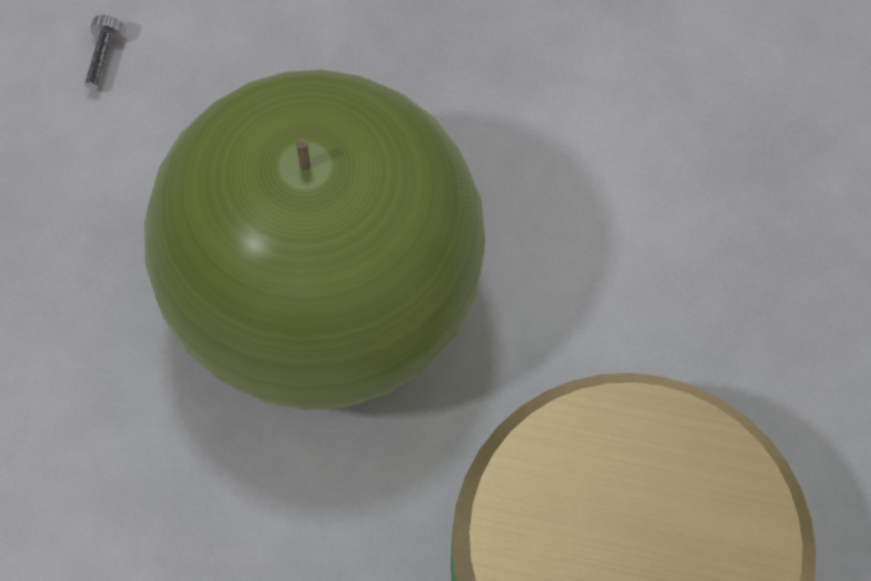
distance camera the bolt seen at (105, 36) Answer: 46.8 cm
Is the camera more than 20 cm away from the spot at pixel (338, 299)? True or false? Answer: true
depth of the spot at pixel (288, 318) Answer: 37.0 cm
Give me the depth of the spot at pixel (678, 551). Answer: 37.8 cm
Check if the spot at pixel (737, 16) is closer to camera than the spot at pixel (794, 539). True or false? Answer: false
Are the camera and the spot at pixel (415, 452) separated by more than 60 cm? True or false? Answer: false
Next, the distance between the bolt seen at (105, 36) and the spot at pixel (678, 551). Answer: 21.9 cm
